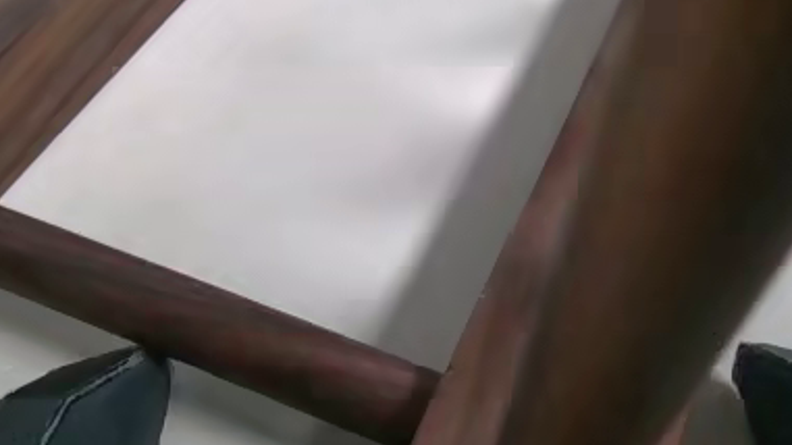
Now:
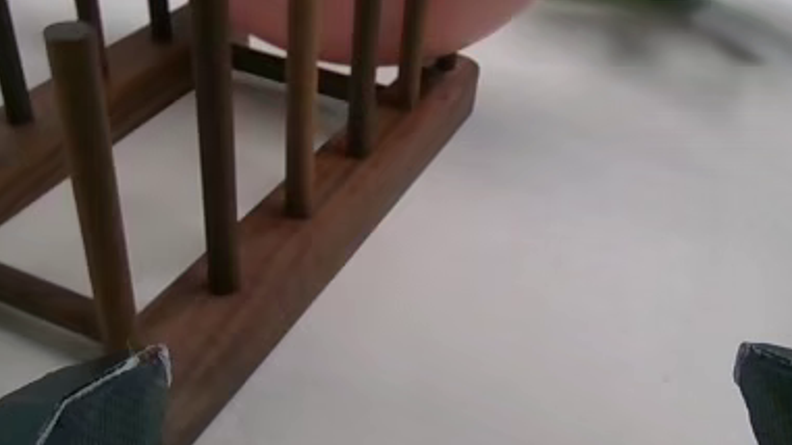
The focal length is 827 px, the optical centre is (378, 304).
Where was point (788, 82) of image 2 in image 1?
out of view
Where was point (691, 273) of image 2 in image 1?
out of view
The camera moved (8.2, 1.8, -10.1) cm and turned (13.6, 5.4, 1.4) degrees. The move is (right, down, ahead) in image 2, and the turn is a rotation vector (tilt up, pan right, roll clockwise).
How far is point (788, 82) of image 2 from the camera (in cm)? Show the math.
In image 1: out of view, so can't triangulate
Depth ~ 36.2 cm
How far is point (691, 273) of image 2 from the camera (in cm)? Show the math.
In image 1: out of view, so can't triangulate
Depth ~ 24.8 cm
